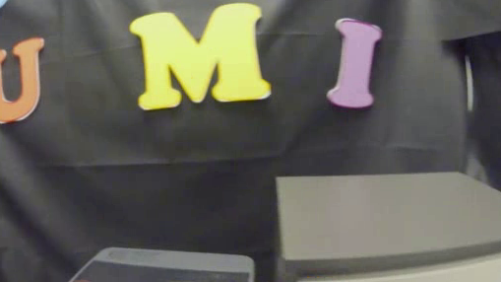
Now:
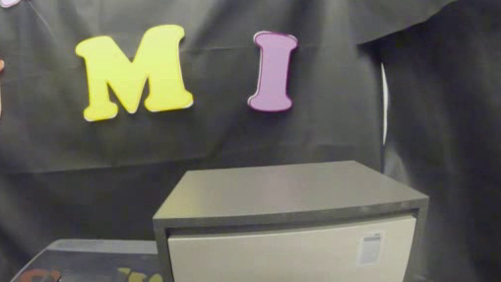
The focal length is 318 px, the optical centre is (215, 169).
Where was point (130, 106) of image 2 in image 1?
[195, 95]
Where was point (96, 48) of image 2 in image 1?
[156, 26]
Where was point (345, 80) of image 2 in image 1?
[430, 78]
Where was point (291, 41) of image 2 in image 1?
[375, 32]
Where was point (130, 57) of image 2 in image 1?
[196, 38]
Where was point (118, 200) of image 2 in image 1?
[175, 200]
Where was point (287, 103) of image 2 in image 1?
[370, 99]
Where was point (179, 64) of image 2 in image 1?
[255, 48]
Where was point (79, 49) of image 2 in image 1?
[135, 27]
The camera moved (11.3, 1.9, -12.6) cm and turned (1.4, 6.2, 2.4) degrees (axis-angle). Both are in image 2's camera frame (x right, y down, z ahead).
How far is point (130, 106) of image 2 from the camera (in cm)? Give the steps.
Match in image 1: (195, 95)
Lens distortion: too large to triangulate
Depth by eye ≈ 95.1 cm
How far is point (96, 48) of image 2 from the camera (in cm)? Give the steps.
Match in image 1: (156, 26)
Lens distortion: too large to triangulate
Depth by eye ≈ 89.7 cm
